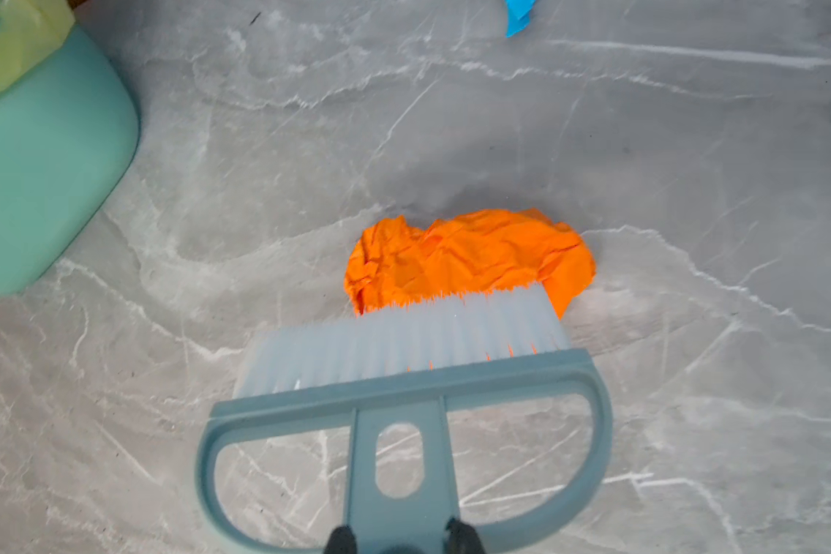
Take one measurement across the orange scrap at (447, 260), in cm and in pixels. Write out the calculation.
Actual size: about 12.3 cm
Edge pixels: (348, 260), (594, 262)
Size in pixels = sqrt((594 - 348)^2 + (262 - 260)^2) = 246 px
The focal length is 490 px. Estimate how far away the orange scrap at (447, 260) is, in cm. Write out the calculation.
Depth = focal length * actual size / size in pixels = 490 * 12.3 / 246 = 24.5 cm
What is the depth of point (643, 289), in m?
0.23
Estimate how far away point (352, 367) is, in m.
0.13
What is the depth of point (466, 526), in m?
0.08
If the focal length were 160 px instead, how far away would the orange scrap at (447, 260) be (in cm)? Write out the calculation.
Depth = focal length * actual size / size in pixels = 160 * 12.3 / 246 = 8.0 cm
